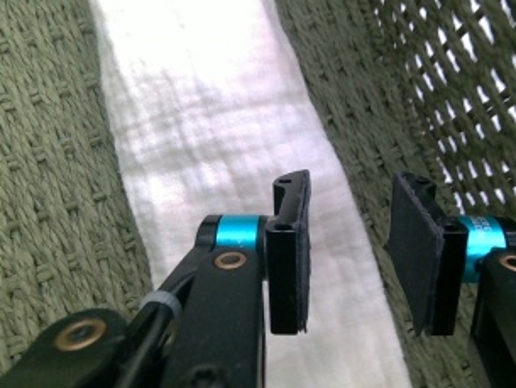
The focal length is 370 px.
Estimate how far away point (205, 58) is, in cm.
16.3
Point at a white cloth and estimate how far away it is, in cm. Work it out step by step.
Position in the image: (215, 126)
Endpoints: (136, 217), (335, 156)
Size in pixels = sqrt((335 - 136)^2 + (217 - 156)^2) = 208 px
True size: about 8.7 cm
Depth = focal length * true size / size in pixels = 370 * 8.7 / 208 = 15.5 cm
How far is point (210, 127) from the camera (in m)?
0.159
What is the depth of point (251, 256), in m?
0.072
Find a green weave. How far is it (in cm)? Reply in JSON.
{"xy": [51, 261], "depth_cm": 13.9}
